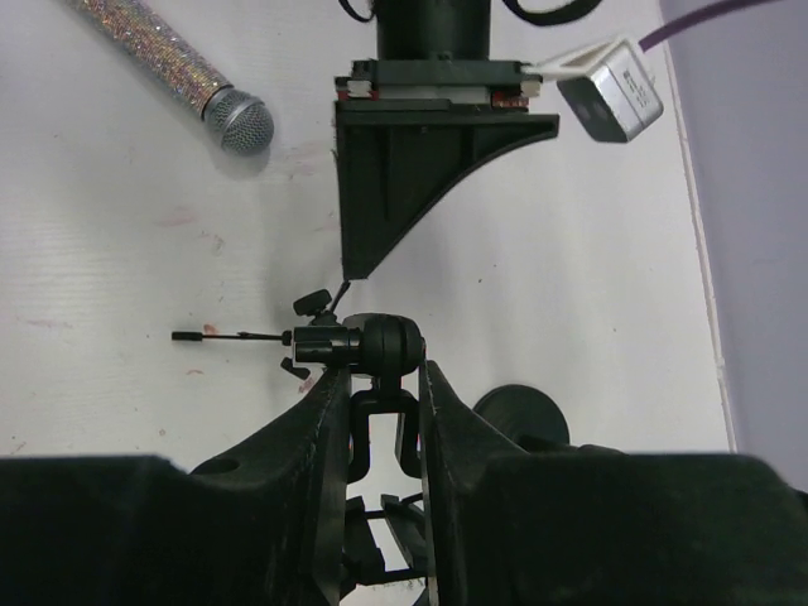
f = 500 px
The microphone at (236, 116) lies to the gripper's left.
